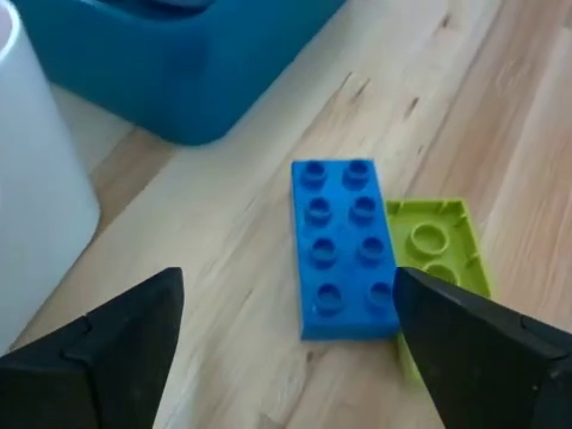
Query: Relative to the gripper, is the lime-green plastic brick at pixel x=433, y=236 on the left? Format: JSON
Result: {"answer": false}
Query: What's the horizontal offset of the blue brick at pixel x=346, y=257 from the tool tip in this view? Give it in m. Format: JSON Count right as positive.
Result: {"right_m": 0.018}
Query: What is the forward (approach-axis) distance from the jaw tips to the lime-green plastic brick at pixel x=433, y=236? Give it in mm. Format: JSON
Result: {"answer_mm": 34}
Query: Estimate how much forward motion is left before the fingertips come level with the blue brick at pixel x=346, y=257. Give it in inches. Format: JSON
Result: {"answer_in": 0.7}
